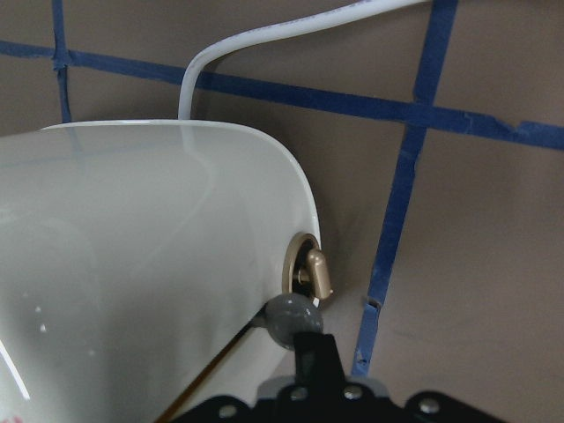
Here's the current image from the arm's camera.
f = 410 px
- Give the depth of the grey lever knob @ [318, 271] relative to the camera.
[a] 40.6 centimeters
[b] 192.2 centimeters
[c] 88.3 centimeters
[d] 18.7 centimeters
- d
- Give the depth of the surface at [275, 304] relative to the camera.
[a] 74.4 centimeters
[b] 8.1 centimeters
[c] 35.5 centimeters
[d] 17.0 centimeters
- d
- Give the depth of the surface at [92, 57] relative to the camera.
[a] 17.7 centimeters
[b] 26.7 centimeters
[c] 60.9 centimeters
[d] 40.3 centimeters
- b
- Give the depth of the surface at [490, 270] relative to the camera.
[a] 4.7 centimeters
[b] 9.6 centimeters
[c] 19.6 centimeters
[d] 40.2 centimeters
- c
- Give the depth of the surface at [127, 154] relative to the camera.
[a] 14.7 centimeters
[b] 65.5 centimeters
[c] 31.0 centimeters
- a
